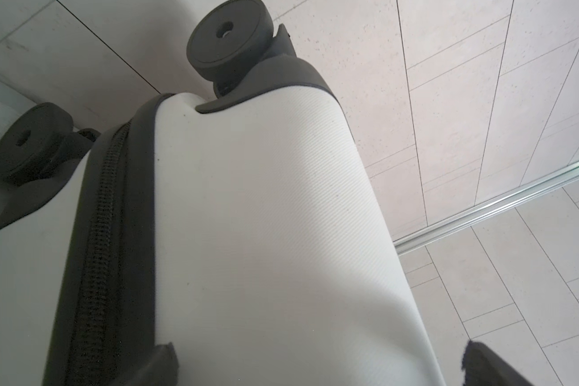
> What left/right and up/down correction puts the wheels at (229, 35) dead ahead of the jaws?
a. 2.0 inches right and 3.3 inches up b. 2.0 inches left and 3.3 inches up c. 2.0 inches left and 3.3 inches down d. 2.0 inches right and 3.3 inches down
b
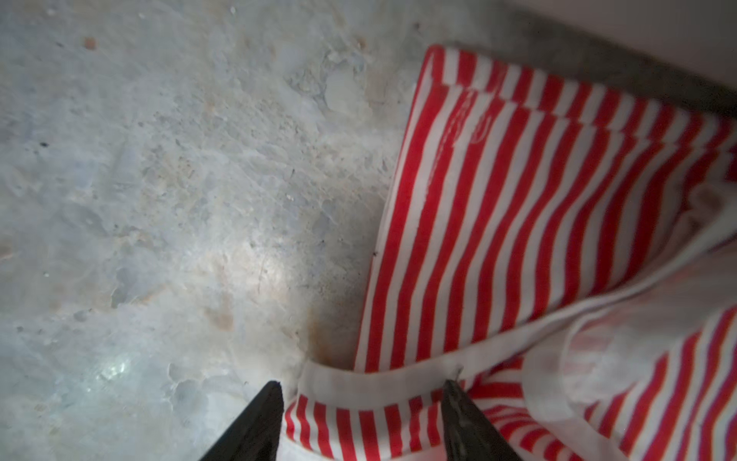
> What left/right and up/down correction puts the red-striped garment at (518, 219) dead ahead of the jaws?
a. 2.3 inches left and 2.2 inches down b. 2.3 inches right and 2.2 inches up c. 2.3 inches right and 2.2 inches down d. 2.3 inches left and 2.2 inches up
b
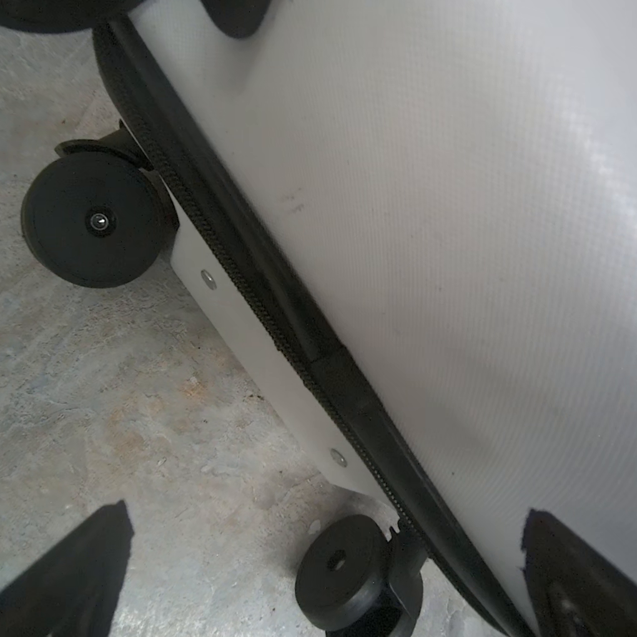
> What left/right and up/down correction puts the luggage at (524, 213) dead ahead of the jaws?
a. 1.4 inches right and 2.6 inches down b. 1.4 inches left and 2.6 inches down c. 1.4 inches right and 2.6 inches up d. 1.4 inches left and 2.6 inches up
c
